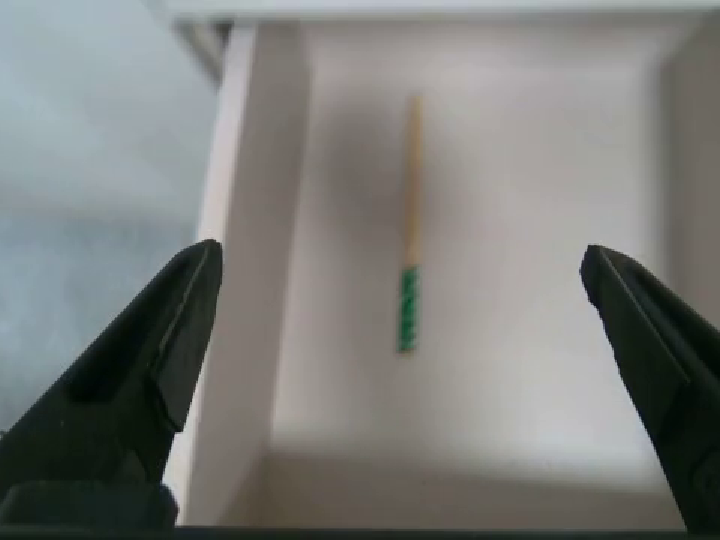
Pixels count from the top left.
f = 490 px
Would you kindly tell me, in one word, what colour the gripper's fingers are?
Black

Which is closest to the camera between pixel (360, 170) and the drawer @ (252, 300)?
drawer @ (252, 300)

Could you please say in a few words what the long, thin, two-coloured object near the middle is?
A thin stick, possibly a chopstick

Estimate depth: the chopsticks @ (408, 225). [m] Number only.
0.459

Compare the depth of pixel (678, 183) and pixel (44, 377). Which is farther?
pixel (44, 377)

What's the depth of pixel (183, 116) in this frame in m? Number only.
0.388

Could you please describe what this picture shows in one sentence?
A pale open drawer holds a thin tan stick with a green patterned end, seen between the two dark fingers of a gripper.

